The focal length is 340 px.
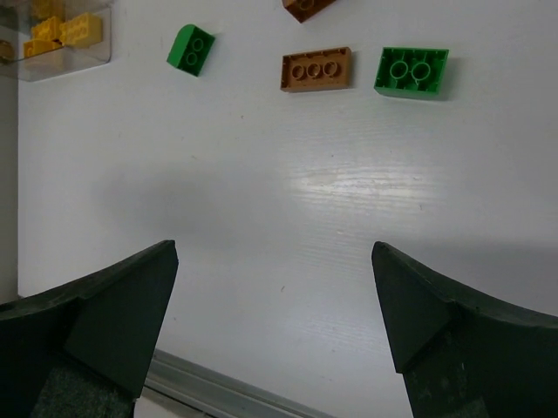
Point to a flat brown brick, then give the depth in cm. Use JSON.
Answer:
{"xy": [316, 70], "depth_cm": 30.4}

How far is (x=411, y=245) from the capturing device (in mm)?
273

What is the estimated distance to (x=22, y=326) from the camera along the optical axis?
0.064m

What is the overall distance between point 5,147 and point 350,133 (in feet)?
2.168

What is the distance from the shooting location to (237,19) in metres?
0.355

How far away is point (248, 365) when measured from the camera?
357 mm

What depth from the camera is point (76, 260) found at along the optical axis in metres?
0.516

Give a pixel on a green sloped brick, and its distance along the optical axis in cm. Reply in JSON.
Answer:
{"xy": [191, 49], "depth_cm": 36.1}

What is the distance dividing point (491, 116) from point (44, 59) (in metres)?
0.553

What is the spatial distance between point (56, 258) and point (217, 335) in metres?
0.345

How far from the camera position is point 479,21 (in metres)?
0.246

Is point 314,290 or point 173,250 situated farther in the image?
point 314,290

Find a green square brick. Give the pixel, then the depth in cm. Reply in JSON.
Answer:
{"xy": [412, 71], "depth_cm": 24.9}

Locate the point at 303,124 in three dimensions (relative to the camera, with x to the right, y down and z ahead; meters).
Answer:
(0.016, -0.077, 0.319)

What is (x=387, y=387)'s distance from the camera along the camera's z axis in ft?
0.930

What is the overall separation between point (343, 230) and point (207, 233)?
0.526 ft

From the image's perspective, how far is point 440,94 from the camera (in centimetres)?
26.0

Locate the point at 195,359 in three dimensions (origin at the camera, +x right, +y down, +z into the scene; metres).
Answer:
(-0.106, 0.178, 0.396)

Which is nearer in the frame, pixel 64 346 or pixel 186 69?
pixel 64 346

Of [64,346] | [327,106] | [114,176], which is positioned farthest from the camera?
[114,176]
